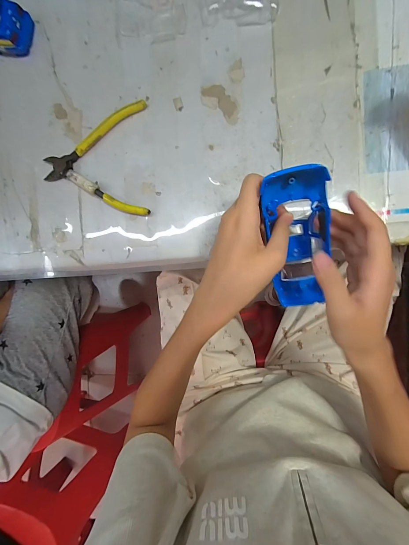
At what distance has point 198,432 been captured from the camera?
15.61 inches

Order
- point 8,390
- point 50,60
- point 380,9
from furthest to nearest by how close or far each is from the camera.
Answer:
1. point 8,390
2. point 50,60
3. point 380,9

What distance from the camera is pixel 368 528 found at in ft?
0.68

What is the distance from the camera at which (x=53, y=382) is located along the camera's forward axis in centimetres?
53.9

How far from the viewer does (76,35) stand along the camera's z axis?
0.31 m

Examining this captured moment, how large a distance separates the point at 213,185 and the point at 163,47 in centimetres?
17.7

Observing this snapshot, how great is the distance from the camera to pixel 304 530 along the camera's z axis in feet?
0.69

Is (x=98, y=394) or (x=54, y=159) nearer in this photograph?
(x=54, y=159)

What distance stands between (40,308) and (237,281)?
1.633 feet

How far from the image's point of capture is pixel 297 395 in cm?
39.0

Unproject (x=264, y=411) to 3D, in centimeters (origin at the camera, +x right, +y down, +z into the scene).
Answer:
(9.1, 21.1, 37.4)

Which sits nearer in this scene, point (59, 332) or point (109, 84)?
point (109, 84)

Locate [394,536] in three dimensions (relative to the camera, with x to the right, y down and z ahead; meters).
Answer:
(0.155, 0.216, 0.201)

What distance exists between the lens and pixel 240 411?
15.12 inches

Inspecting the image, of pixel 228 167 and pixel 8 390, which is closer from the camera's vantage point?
pixel 228 167

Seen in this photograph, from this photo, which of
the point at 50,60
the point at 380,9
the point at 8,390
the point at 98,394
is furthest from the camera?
the point at 98,394

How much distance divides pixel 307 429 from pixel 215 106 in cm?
44.5

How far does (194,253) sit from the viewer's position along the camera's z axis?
294 mm

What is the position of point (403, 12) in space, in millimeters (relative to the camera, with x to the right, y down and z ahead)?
(205, -269, 254)

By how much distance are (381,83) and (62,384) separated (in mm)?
743

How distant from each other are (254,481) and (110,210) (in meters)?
0.34

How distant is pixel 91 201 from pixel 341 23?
1.121 ft

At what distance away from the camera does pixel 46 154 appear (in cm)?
31.9
